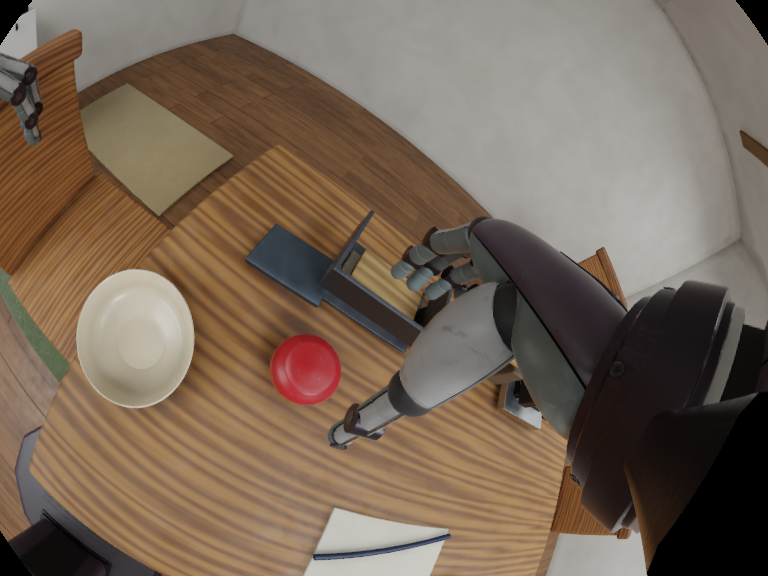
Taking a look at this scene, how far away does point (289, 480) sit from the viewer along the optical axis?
1.006 feet

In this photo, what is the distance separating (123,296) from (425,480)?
574 millimetres

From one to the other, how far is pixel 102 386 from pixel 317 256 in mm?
386

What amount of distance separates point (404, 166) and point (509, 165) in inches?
37.71

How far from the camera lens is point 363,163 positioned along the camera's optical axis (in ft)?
5.862

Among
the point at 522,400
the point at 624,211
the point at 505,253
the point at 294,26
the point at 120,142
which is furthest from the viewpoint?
the point at 624,211

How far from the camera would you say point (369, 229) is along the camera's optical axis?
22.34 inches

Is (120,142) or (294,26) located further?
(294,26)

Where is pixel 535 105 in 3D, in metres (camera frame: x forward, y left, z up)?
(1.595, -1.197, 1.442)

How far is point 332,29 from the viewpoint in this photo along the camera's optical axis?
5.161 ft

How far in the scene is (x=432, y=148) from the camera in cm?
224.9

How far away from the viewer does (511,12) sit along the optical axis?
1086 millimetres

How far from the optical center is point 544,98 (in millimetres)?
1517

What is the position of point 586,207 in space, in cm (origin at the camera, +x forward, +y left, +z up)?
(202.8, -192.3, 76.5)

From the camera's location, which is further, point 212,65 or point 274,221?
point 212,65

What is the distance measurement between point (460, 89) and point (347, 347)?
7.343 feet

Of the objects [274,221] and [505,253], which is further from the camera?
[274,221]

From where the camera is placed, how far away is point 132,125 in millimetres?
897

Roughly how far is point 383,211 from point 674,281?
341.4 centimetres

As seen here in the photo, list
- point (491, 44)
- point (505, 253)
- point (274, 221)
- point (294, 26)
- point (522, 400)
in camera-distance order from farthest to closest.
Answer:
point (294, 26) → point (491, 44) → point (522, 400) → point (274, 221) → point (505, 253)

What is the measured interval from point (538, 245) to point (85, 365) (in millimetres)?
438

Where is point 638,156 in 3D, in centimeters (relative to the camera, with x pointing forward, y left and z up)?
(142.2, -218.1, 112.7)

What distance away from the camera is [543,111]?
1.601m
